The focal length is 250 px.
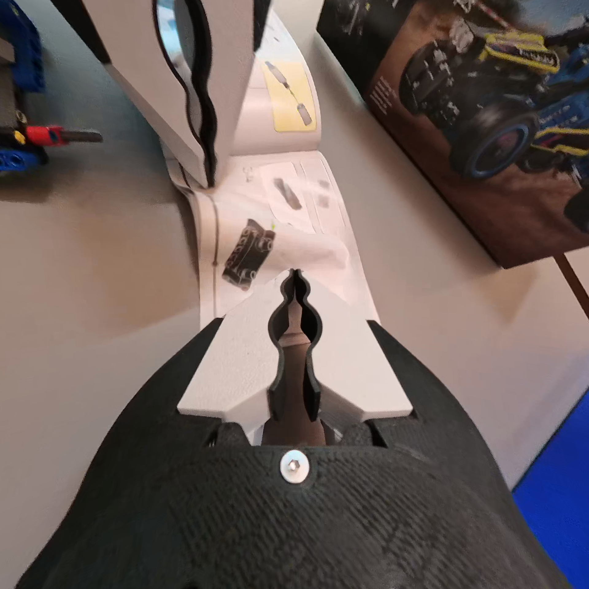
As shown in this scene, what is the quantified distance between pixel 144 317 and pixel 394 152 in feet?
0.726

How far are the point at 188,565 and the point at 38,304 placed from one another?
13.0cm

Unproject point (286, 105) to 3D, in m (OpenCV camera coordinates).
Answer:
(-0.005, -0.122, 0.160)

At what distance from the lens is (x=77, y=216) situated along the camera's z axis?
0.410ft

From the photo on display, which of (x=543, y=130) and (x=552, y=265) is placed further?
(x=552, y=265)

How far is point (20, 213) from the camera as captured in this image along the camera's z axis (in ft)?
0.387

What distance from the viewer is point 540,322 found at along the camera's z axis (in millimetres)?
219

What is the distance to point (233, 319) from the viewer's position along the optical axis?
9.4cm

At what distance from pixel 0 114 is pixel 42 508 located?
0.552 feet

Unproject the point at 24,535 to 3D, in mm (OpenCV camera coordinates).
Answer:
(-105, 94, 96)

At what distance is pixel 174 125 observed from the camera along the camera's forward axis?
0.359 ft

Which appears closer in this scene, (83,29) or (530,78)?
(83,29)

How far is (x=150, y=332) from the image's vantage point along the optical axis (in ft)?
0.408

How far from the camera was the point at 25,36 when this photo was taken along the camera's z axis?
11.1 centimetres

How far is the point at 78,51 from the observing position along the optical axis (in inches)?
5.60

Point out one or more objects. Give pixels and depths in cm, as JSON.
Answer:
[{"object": "dark toy box", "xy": [478, 111], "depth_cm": 16.0}, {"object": "booklet", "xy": [286, 197], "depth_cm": 15.7}]

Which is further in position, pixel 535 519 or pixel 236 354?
pixel 535 519
